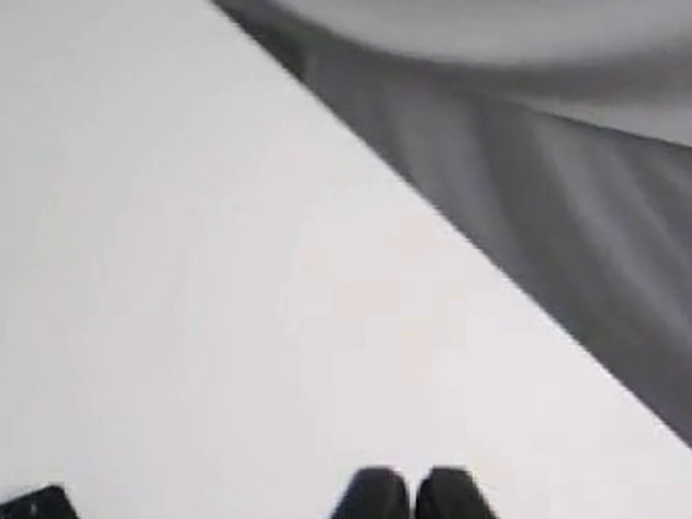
### Camera distance of the surface at [690, 344]? Reply in plain English.
Somewhere near 132.4 cm.

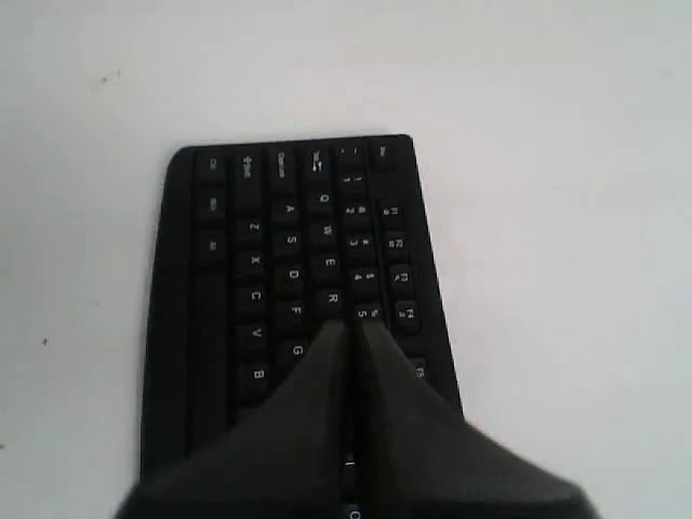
### Camera distance of the surface at [481, 393]? Reply in plain English.
Somewhere near 27.2 cm.

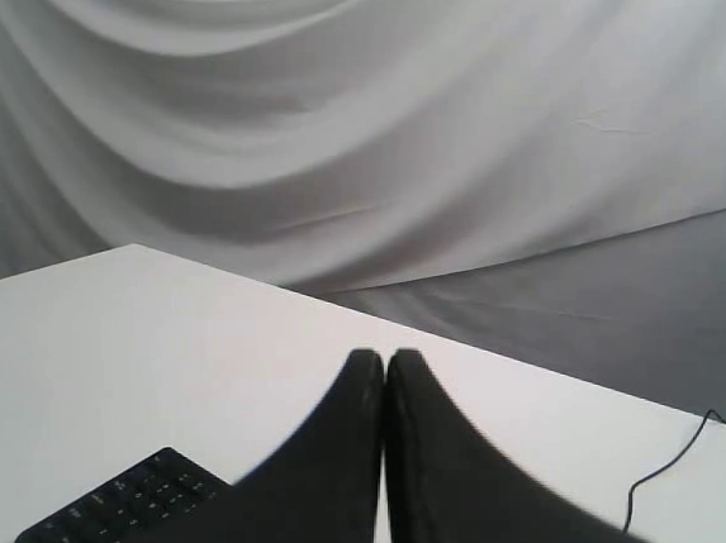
### Camera distance of the surface at [464, 277]? Reply in plain English.
Somewhere near 136.2 cm.

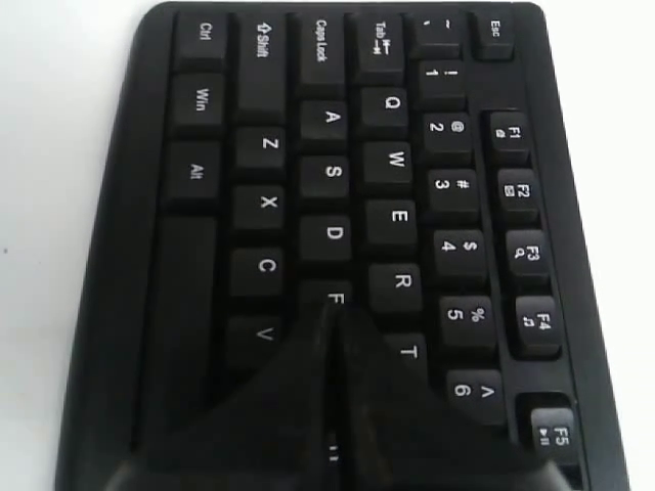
### Camera distance of the surface at [488, 428]? Reply in plain English.
Somewhere near 13.0 cm.

